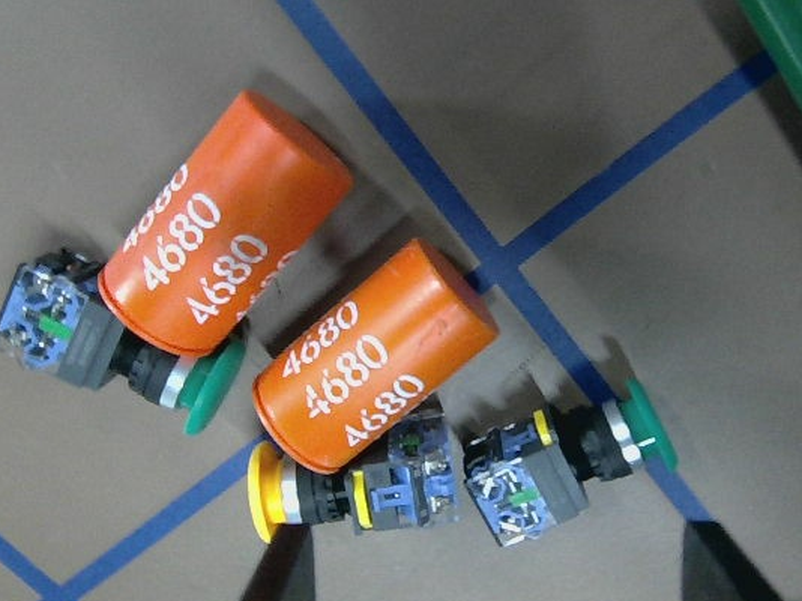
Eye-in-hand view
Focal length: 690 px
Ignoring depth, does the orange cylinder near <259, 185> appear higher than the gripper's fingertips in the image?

Yes.

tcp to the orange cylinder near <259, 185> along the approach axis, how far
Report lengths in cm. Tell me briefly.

About 6.0 centimeters.

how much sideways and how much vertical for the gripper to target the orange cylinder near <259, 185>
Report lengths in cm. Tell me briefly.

It needs 7.0 centimeters to the left and 8.4 centimeters up.

